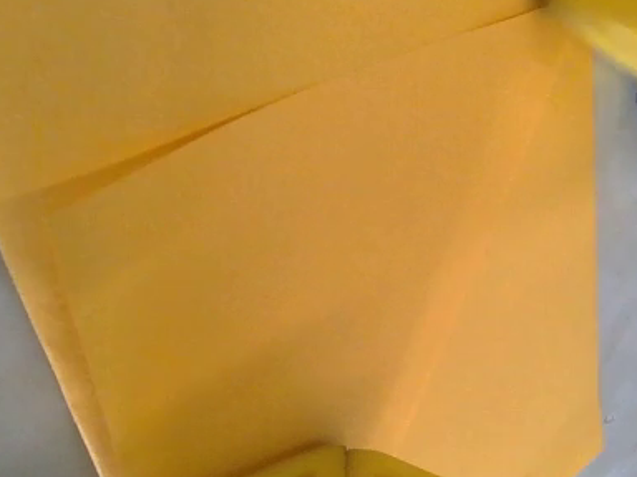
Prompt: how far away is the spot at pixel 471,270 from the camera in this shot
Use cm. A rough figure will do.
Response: 10 cm, roughly.

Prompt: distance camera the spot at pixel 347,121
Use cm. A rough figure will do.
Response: 8 cm from the camera.

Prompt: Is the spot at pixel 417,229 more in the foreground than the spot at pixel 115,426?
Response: No.

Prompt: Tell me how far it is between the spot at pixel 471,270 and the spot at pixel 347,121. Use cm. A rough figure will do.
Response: 4 cm or so.

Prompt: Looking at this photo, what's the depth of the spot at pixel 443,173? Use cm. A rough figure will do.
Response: Looks like 9 cm.

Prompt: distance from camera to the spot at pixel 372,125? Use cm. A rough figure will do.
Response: It's about 8 cm away.

